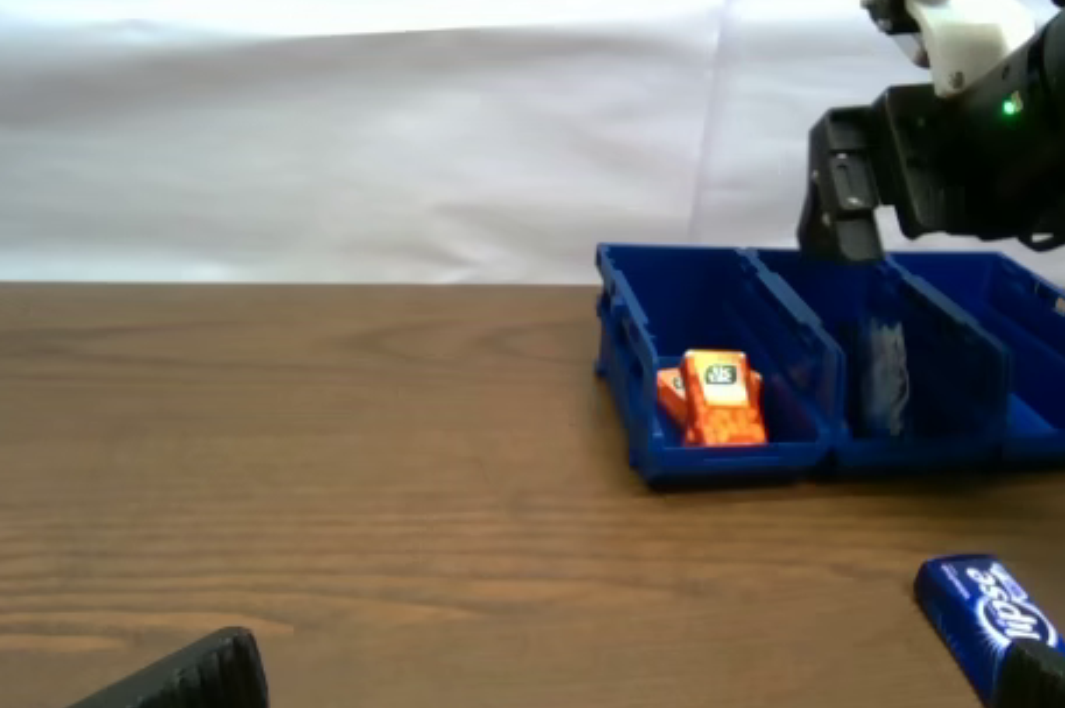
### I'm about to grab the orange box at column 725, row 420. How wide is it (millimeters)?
about 40 millimeters

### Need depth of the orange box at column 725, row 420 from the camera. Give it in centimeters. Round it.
about 40 centimeters

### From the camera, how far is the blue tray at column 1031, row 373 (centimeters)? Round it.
about 50 centimeters

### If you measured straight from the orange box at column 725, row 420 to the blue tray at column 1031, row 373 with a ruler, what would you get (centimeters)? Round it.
about 24 centimeters

